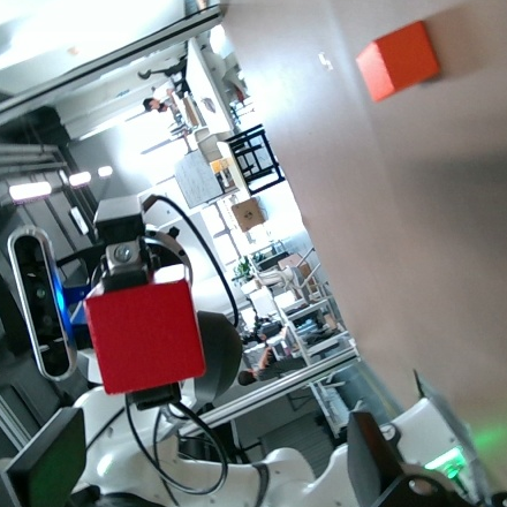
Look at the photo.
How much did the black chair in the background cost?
Can't tell from the photo.
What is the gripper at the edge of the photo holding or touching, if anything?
The gripper isn't holding or touching anything.
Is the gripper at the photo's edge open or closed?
It's open.
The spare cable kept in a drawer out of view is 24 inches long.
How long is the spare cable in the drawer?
24 inches
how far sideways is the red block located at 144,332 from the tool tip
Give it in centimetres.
4.8 centimetres left
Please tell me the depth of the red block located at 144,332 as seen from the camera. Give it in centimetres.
24.9 centimetres
